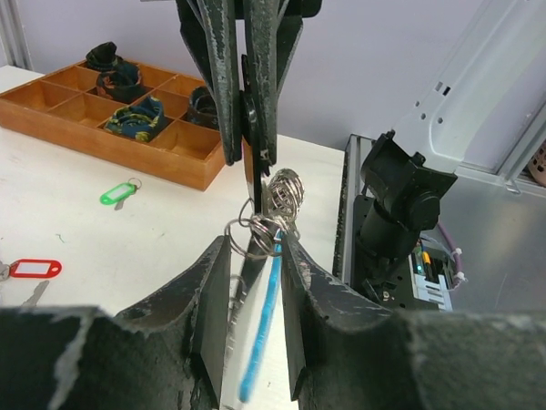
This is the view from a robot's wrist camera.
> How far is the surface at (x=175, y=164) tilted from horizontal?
approx. 90°
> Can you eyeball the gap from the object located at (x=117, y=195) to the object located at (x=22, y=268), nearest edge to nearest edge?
approx. 0.100 m
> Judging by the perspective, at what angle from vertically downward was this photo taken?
approx. 51°
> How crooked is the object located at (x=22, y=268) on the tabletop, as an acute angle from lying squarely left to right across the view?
approx. 9°
